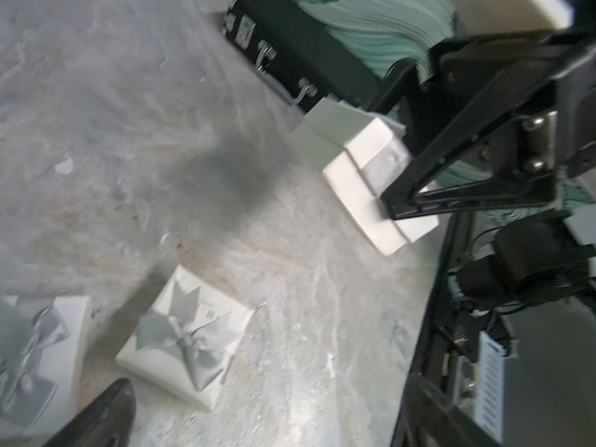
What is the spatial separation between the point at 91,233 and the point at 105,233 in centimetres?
1.0

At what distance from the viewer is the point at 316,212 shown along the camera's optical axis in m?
0.390

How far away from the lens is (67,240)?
21.5 centimetres

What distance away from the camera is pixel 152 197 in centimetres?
27.5

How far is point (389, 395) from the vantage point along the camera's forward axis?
0.301 metres

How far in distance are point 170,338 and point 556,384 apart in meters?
0.569

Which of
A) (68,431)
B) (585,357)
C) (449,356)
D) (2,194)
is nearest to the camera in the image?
(68,431)

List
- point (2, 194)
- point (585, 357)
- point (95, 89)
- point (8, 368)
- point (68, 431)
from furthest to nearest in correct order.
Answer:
1. point (585, 357)
2. point (95, 89)
3. point (2, 194)
4. point (8, 368)
5. point (68, 431)

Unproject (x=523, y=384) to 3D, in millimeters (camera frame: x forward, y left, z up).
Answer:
(420, -309, -209)

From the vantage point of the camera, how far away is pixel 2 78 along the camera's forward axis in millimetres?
255

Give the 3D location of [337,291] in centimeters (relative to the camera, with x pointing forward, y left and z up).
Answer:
(33.7, -4.4, -7.5)

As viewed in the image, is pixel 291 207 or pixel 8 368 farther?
pixel 291 207

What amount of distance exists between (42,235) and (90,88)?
0.188 meters

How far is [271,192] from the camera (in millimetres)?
367

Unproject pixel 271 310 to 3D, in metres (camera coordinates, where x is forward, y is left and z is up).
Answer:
(0.281, 0.028, -0.083)

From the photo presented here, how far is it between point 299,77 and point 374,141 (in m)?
0.384

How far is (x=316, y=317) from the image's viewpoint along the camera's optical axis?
30.3cm

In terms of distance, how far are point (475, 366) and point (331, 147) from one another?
370 millimetres

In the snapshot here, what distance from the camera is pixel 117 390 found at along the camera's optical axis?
0.258ft

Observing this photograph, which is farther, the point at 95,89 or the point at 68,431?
the point at 95,89

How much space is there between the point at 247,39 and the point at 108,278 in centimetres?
44.0

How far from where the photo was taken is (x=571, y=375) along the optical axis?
19.51 inches
